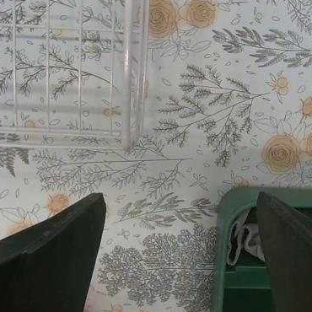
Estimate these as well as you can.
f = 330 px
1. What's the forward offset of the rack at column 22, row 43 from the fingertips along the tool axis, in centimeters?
20.1
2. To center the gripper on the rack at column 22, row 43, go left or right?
left
